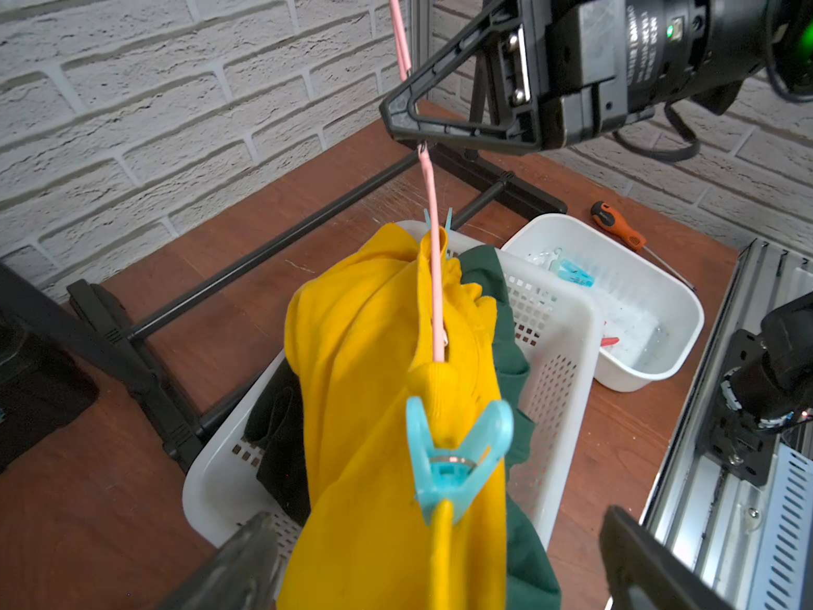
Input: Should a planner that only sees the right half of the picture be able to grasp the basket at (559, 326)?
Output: yes
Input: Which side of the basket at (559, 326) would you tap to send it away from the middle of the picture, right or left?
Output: left
